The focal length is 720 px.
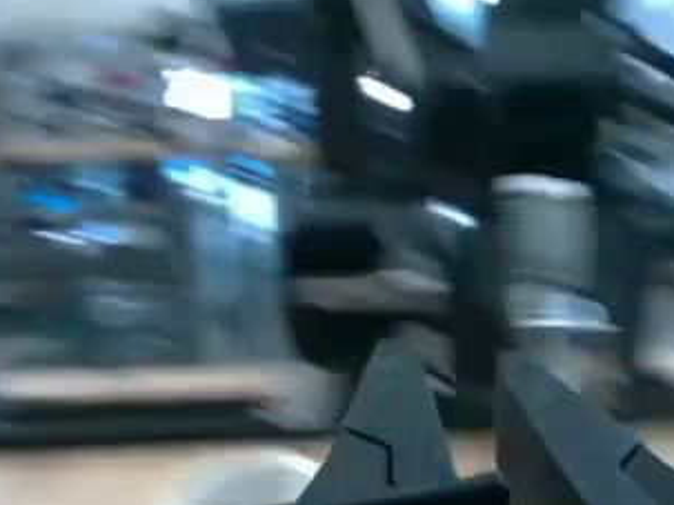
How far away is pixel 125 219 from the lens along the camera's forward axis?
2.245 m

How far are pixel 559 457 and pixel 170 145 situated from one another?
2.200m

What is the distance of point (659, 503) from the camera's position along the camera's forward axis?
0.059 metres

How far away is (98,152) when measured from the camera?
2.219m

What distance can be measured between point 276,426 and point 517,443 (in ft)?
1.932

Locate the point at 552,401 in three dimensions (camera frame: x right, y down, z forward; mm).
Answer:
(26, 18, 82)

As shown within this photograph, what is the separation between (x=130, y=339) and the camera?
231.3cm

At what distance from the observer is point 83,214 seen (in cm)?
225.8

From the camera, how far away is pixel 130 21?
7.021 feet

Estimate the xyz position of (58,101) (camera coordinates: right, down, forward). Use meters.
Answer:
(-0.782, -0.432, 2.201)

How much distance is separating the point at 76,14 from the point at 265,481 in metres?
1.946

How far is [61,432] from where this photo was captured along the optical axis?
2.228ft

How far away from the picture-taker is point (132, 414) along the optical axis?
0.708 meters

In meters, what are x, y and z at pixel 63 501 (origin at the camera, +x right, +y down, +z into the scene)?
(-0.208, 0.193, 0.588)

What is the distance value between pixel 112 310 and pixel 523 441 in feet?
7.656

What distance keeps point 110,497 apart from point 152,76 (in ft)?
5.747

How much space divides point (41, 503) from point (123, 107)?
174.7 centimetres

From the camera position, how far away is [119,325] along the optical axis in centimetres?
231.0
